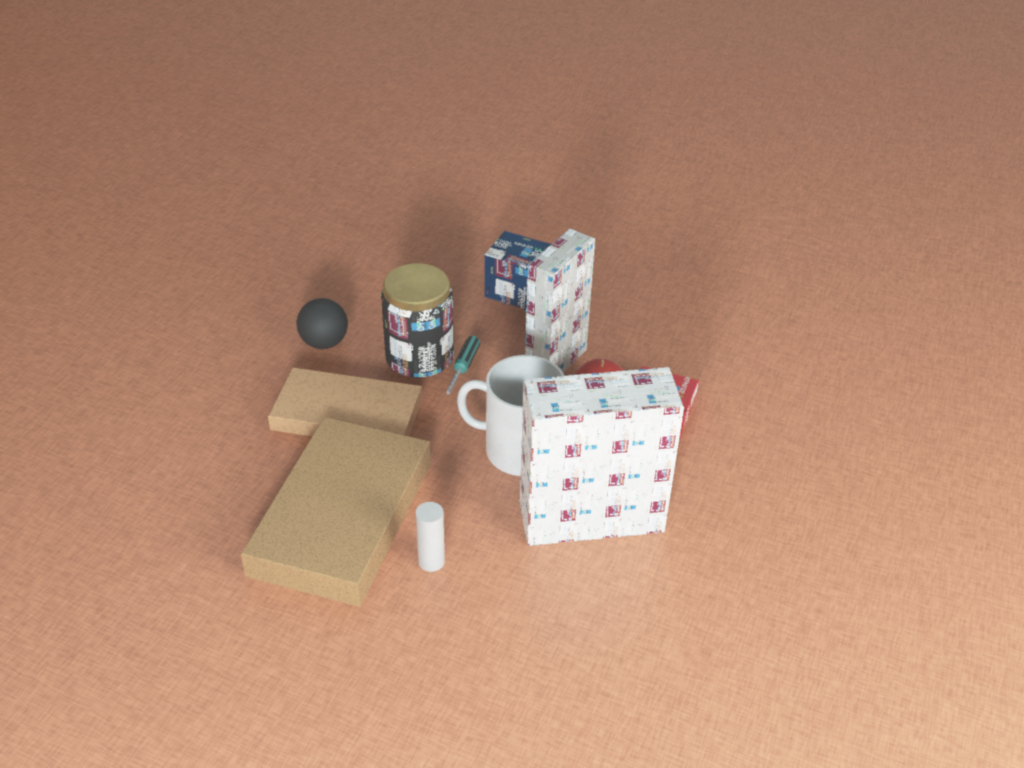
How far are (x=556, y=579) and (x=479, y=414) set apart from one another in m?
0.272

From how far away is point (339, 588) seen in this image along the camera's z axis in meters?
1.269

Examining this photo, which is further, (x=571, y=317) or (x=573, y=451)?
(x=571, y=317)

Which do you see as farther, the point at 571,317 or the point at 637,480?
the point at 571,317

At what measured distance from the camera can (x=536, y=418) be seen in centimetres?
121.7

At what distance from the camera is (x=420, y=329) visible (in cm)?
149.0

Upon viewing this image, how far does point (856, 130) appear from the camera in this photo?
2027 mm

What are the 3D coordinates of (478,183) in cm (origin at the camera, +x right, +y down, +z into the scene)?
(-5.2, -31.3, 188.7)

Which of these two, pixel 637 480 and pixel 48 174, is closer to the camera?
pixel 637 480

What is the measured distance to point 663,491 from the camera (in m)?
1.317

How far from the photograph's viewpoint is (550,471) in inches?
50.00

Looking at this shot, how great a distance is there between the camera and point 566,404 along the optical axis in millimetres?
1233

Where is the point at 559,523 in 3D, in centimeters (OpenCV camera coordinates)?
(5.2, 15.3, 132.8)

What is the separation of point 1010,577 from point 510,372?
60.2 centimetres

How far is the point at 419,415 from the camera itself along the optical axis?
1.499 meters

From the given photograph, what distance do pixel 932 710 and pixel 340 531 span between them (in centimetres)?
63.3

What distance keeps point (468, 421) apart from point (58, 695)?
53.7cm
